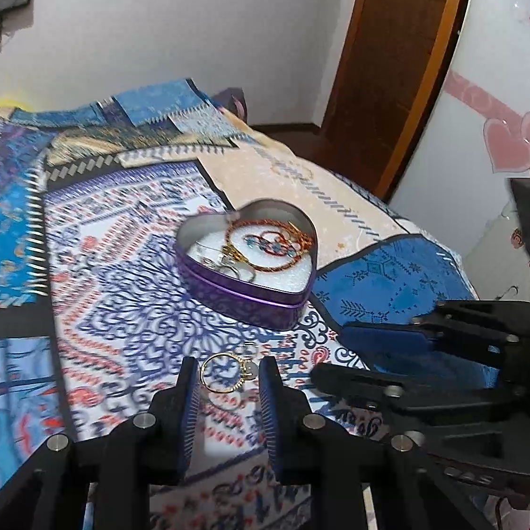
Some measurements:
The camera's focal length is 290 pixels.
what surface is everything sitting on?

A patchwork-patterned blanket

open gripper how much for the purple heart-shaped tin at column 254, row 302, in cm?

9

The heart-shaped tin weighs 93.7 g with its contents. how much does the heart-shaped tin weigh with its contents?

It weighs 93.7 g with its contents.

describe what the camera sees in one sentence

A black gripper is at a gold-colored ring above a patchwork-patterned cloth, with an open purple heart-shaped tin of jewelry behind it and a brown door in the background.

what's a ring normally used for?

It's worn on a finger as jewelry.

